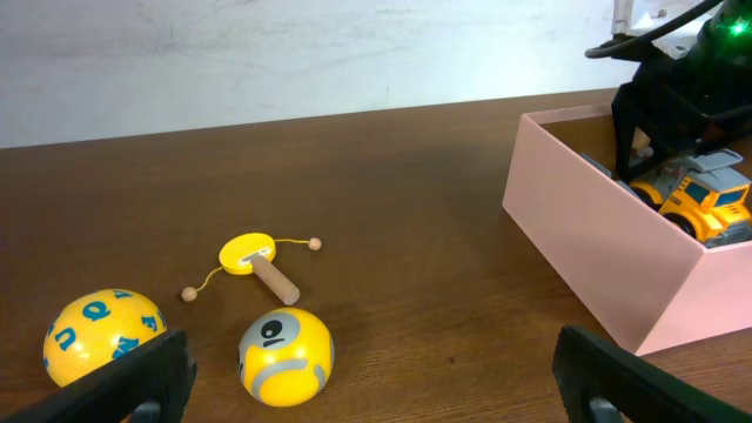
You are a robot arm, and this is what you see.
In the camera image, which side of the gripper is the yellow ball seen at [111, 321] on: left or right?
Left
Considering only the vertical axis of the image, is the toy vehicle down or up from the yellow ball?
Up
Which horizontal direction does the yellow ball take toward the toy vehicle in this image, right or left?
Right
